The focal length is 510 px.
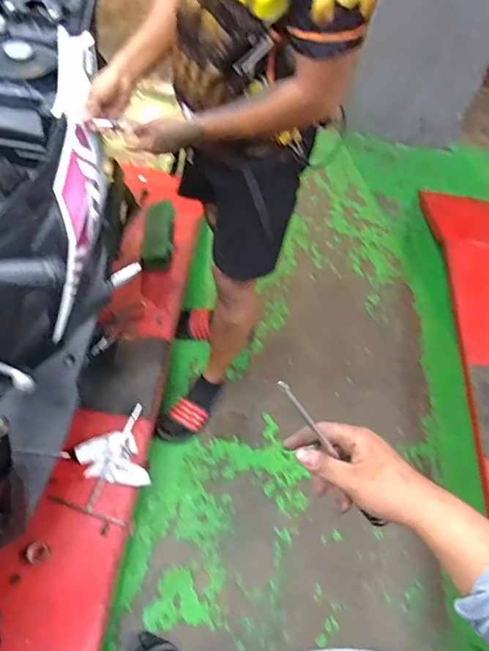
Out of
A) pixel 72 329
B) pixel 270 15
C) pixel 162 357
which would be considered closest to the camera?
pixel 270 15

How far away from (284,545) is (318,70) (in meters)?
1.190

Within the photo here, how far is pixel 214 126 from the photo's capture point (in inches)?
36.94

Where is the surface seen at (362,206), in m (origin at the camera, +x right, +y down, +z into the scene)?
(0.525, -0.528, 2.252)

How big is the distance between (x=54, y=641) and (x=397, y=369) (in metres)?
1.291

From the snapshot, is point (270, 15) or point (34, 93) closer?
point (270, 15)

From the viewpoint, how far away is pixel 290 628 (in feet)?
4.260

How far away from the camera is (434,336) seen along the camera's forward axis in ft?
6.040

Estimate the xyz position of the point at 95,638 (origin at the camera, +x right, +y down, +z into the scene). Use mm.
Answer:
(-336, 705, 1142)

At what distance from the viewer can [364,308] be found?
6.338 ft

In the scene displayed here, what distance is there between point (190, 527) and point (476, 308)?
1248mm

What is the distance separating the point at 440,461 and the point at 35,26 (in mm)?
1635

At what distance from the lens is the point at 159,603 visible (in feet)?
4.258

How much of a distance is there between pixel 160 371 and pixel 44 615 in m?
0.652

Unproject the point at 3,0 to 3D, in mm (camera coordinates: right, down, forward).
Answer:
(-537, -724, 1128)

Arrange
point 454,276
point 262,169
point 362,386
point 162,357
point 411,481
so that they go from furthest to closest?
point 454,276, point 362,386, point 162,357, point 262,169, point 411,481

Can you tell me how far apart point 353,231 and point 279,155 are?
1.199m

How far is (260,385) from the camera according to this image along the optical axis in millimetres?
1657

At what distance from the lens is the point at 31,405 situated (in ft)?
3.724

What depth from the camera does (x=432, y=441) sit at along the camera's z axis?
64.91 inches

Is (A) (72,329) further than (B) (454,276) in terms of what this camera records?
No

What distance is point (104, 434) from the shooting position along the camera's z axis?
53.24 inches

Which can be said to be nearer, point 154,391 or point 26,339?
point 26,339
